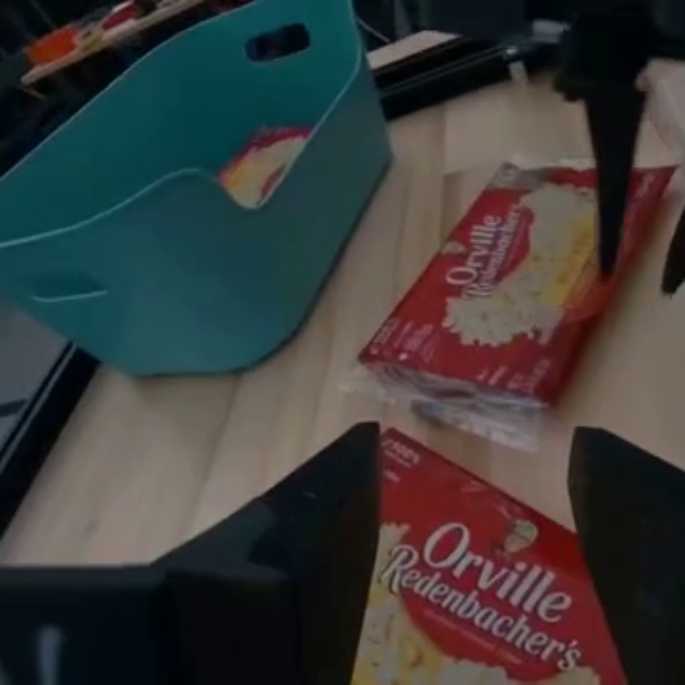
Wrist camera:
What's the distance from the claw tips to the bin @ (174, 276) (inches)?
9.0 inches
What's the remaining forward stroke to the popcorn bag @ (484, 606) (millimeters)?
56 millimeters
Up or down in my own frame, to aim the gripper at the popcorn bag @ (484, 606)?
Down
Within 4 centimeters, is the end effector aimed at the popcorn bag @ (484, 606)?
No
